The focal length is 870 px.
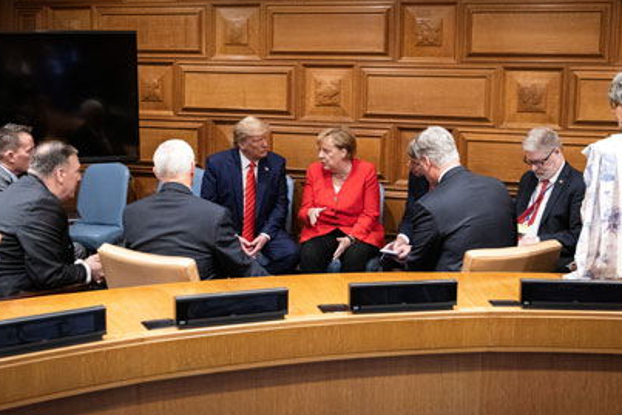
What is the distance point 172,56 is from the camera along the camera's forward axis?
6134 mm

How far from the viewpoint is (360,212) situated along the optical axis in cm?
514

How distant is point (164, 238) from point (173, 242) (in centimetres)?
4

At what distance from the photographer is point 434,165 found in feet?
11.8

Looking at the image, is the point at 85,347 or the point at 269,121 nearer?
the point at 85,347

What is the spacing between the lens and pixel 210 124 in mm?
6082

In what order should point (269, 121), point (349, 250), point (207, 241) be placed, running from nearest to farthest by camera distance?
1. point (207, 241)
2. point (349, 250)
3. point (269, 121)

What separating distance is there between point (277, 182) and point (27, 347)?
11.1 feet

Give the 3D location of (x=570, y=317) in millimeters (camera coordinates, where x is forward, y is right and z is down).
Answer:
(2391, 712, 301)

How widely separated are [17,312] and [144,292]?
381 mm

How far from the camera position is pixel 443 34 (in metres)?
5.42

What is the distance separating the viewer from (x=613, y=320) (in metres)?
2.38

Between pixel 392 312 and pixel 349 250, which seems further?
pixel 349 250

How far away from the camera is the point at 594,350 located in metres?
2.40

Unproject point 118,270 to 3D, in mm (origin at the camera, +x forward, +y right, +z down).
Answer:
(3012, -665, 218)

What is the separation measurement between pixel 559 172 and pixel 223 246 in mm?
1838

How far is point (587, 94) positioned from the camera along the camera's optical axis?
513cm

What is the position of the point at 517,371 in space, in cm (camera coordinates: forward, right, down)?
(245, 58, 46)

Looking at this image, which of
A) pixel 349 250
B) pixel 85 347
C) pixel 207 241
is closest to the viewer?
pixel 85 347

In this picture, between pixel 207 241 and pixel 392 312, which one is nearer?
pixel 392 312

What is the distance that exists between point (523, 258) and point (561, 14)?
2571mm

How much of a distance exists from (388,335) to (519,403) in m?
0.45

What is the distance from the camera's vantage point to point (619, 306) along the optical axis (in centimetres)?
242
